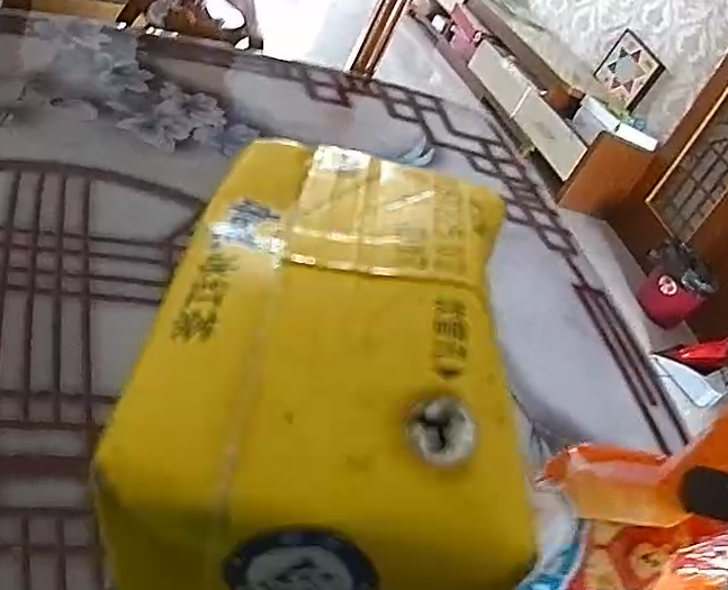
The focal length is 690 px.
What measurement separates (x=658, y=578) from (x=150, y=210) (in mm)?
333

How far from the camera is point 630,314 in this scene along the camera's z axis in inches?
90.77

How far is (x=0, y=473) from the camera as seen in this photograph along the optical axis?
0.797ft

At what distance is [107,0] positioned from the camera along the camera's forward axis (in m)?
1.791

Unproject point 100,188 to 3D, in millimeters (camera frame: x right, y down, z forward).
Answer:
(-157, -67, 395)

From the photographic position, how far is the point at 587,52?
3099mm

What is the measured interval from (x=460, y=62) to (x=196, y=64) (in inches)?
118.93

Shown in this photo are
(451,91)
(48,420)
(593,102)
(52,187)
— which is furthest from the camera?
(451,91)

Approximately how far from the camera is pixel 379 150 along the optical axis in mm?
587

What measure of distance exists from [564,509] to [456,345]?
0.689 ft

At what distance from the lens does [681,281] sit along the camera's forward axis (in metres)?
2.254

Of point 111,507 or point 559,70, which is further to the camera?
point 559,70

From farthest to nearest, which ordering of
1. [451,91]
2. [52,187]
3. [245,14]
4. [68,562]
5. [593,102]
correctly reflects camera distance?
1. [451,91]
2. [593,102]
3. [245,14]
4. [52,187]
5. [68,562]

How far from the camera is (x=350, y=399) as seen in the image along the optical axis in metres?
0.061

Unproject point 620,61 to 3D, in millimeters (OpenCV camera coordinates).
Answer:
(1185, -1075, 2893)

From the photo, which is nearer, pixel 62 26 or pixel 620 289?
pixel 62 26

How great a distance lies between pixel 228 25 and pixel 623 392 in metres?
0.501

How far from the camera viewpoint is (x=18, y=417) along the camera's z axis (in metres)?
0.265

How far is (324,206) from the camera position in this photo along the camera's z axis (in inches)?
3.20

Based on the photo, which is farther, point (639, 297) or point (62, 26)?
point (639, 297)

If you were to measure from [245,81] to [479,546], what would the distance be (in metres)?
0.574

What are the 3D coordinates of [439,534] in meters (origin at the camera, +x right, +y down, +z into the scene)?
(0.007, 0.020, 0.055)

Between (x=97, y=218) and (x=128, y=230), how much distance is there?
0.020 m
